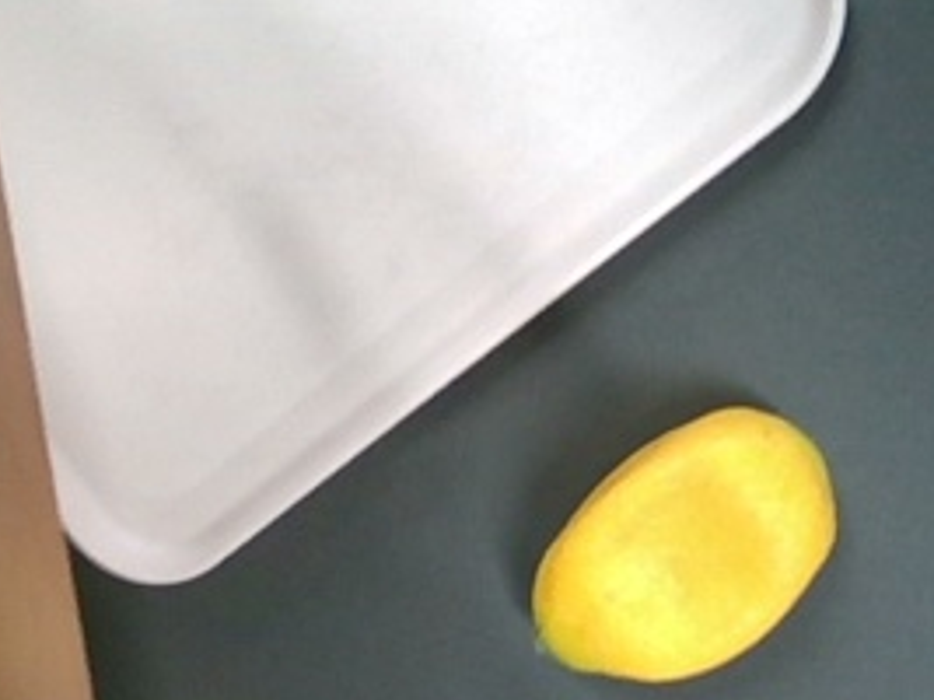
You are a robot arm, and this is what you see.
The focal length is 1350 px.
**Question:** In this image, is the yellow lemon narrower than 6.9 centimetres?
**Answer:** Yes

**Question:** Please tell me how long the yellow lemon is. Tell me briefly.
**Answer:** The estimate for the length of the yellow lemon is 8.2 centimetres.

